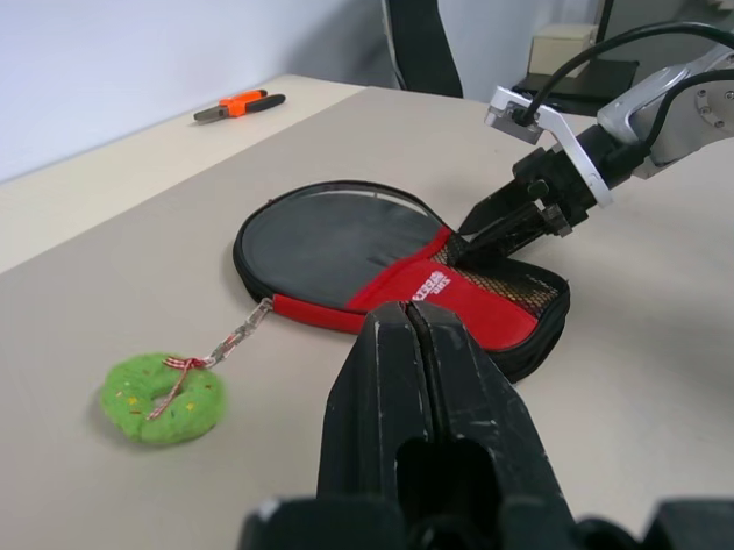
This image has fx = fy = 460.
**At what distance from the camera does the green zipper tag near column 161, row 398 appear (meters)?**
Approx. 0.27 meters.

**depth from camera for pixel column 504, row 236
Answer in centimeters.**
Approx. 33 centimeters.

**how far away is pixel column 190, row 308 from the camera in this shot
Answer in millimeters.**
Approx. 338 millimeters.

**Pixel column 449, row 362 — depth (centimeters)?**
Approx. 7 centimeters.

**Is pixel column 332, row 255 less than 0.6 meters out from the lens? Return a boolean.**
True

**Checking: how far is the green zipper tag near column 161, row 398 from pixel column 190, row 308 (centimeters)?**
Approx. 9 centimeters.

